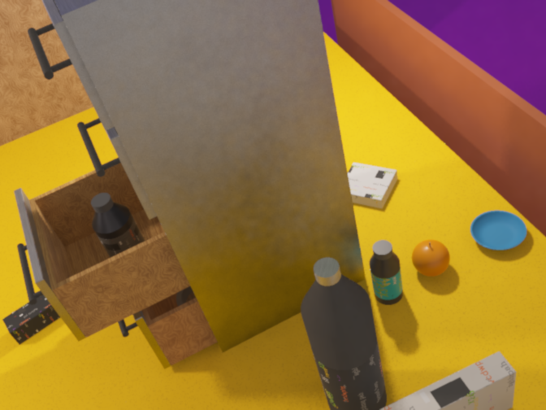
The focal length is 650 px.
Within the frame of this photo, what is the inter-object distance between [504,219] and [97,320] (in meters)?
0.704

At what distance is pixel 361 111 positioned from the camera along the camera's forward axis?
4.765ft

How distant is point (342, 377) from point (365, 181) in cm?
49.6

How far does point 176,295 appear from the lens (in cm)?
113.7

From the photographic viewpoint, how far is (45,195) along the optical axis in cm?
101.7

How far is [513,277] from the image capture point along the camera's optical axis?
106.8cm

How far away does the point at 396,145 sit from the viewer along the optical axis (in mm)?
1350

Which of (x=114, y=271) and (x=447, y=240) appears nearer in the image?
(x=114, y=271)

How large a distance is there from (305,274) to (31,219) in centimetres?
43.4

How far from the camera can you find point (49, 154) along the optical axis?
1.590m

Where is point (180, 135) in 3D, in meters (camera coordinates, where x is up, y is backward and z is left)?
(0.085, -0.789, 0.113)

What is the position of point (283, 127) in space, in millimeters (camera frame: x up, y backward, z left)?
(102, -850, -13)

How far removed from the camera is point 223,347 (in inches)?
42.19

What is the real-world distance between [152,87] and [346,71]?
914mm

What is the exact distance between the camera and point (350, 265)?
1086mm

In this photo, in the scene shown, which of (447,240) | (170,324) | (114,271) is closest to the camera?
(114,271)

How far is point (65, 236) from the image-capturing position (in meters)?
1.079

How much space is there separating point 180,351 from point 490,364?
18.84 inches

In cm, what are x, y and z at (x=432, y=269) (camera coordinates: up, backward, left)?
(-10.5, -106.9, -26.0)

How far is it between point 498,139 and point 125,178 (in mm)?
726

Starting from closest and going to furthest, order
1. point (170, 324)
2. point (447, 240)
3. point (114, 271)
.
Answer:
point (114, 271), point (170, 324), point (447, 240)
